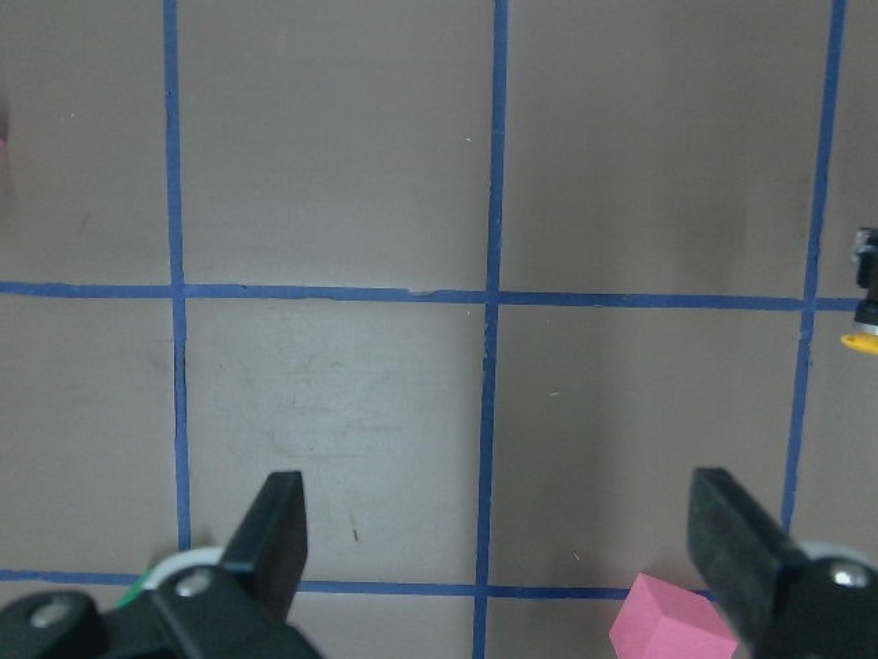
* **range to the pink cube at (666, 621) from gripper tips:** 36cm.
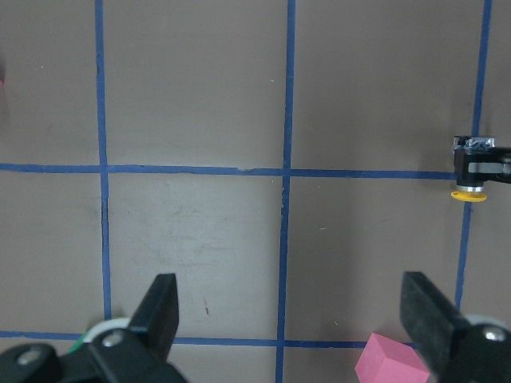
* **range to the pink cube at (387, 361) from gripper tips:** 36cm.
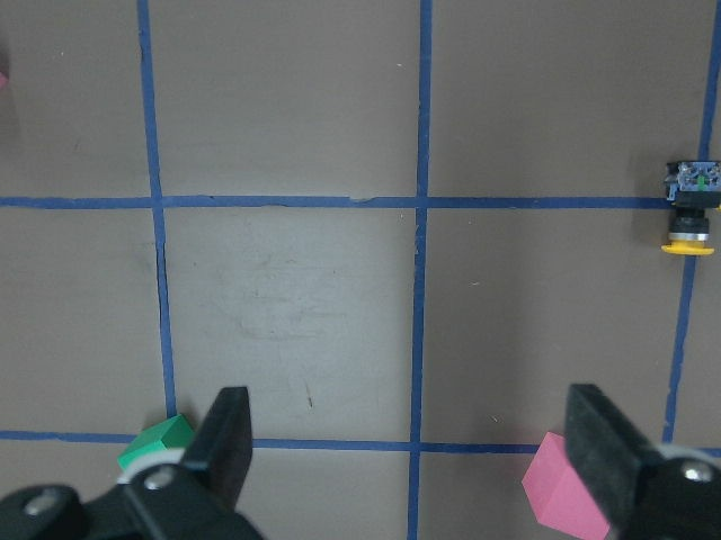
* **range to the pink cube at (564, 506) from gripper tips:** 36cm.
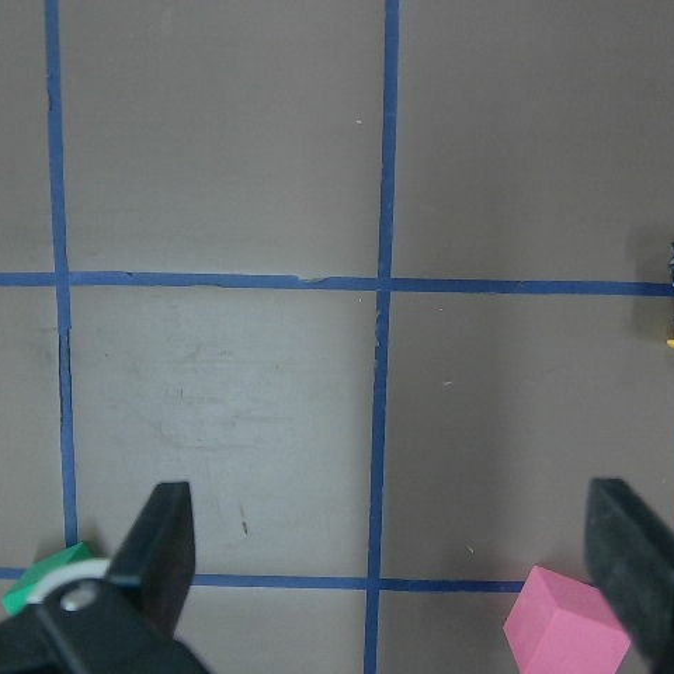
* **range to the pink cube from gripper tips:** 36cm.
